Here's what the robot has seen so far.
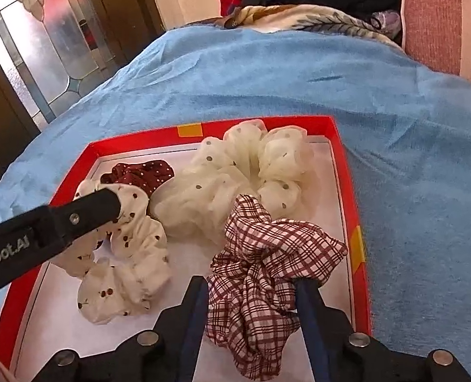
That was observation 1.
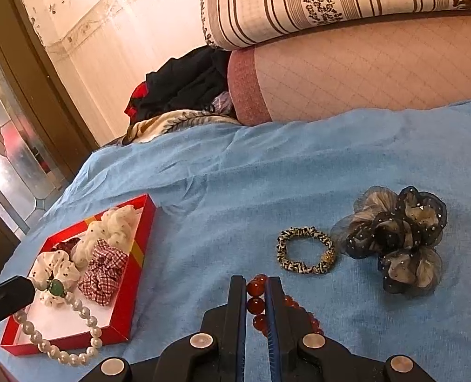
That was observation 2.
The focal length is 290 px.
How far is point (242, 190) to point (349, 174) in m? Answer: 0.153
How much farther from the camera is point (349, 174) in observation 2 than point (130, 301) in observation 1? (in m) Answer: 0.183
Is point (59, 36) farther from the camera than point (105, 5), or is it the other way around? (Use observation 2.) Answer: point (59, 36)
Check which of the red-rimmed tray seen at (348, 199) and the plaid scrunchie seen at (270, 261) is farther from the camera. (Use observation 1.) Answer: red-rimmed tray
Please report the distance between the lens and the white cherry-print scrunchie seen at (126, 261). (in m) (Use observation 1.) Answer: 0.165
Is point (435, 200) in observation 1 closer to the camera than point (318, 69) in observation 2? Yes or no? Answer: Yes.
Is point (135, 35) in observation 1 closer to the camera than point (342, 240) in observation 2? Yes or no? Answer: No.
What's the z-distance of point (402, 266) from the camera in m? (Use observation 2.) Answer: 0.178
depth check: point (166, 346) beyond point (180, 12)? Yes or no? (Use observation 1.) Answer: No.
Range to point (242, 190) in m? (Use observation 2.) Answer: 0.411
